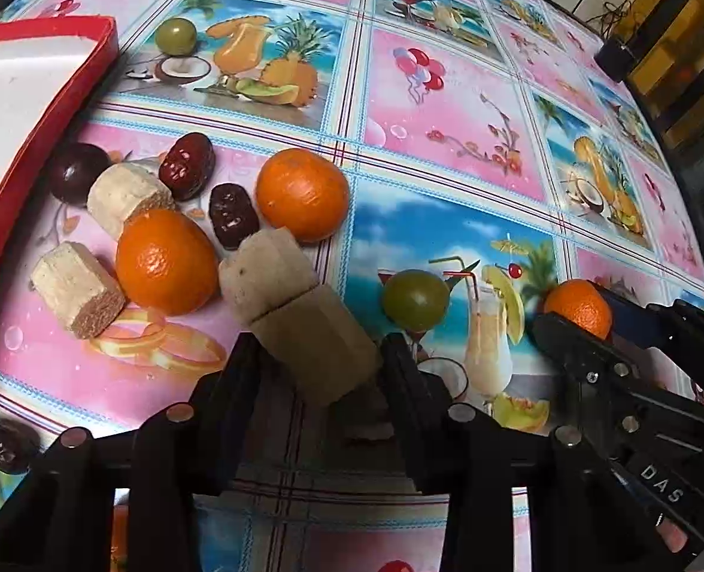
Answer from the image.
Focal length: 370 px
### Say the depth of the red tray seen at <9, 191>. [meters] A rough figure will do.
around 0.09 m

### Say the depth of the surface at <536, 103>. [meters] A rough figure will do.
around 0.26 m

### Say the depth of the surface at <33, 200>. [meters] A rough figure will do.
around 0.12 m

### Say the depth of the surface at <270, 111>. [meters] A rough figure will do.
around 0.17 m

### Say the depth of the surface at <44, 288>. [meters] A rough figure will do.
around 0.09 m

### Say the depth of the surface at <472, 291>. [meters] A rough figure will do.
around 0.17 m

